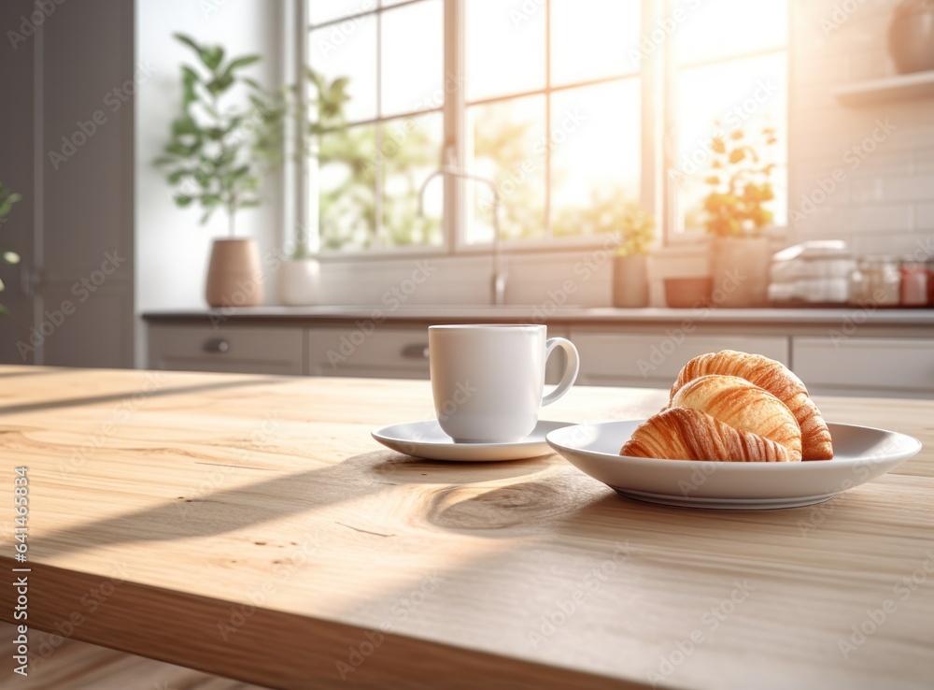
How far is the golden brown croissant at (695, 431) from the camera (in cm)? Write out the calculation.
Endpoints: (621, 447), (789, 455)
Physical size ≈ 9.5 cm
Apparent size = √((789 - 621)² + (455 - 447)²) = 168 px
Focal length ≈ 870 px
Depth = focal length · physical size / apparent size = 870 · 9.5 / 168 = 49.2 cm
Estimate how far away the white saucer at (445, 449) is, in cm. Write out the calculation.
Endpoints: (371, 434), (571, 424)
Physical size ≈ 15.3 cm
Apparent size = √((571 - 371)² + (434 - 424)²) = 200 px
Depth = focal length · physical size / apparent size = 870 · 15.3 / 200 = 66.6 cm
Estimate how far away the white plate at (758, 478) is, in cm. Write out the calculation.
Endpoints: (549, 446), (918, 453)
Physical size ≈ 20.3 cm
Apparent size = √((918 - 549)² + (453 - 446)²) = 369 px
Depth = focal length · physical size / apparent size = 870 · 20.3 / 369 = 47.9 cm
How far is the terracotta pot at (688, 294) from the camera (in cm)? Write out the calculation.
Endpoints: (664, 291), (712, 290)
Physical size ≈ 14.7 cm
Apparent size = √((712 - 664)² + (291 - 290)²) = 48 px
Depth = focal length · physical size / apparent size = 870 · 14.7 / 48 = 266.4 cm
